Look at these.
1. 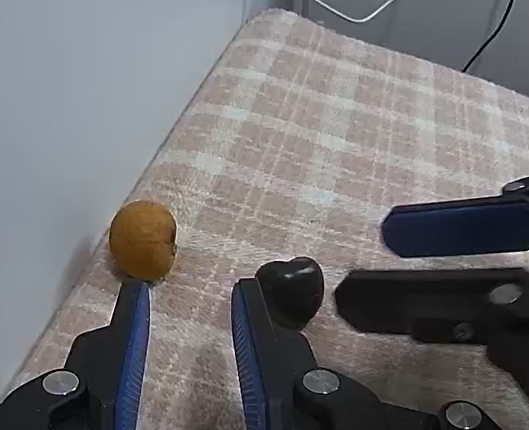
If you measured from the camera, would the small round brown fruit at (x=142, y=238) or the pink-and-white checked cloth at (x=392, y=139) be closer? small round brown fruit
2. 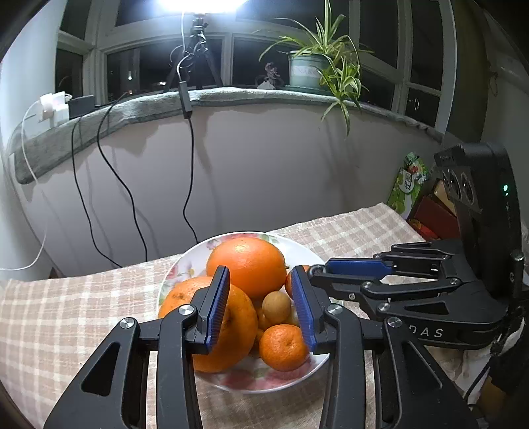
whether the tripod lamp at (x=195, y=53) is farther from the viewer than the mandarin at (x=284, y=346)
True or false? true
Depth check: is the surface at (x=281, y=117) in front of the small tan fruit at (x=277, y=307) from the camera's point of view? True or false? false
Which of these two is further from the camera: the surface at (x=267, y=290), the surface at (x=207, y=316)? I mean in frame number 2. surface at (x=267, y=290)
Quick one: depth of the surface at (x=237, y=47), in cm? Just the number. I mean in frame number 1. 27.9
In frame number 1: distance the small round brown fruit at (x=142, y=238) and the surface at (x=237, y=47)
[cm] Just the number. 16.8
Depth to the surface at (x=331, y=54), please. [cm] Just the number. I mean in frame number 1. 28.8
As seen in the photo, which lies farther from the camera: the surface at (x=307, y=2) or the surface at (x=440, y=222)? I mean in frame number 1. surface at (x=307, y=2)
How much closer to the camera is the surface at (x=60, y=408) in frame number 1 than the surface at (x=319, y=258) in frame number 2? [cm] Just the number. 14.6
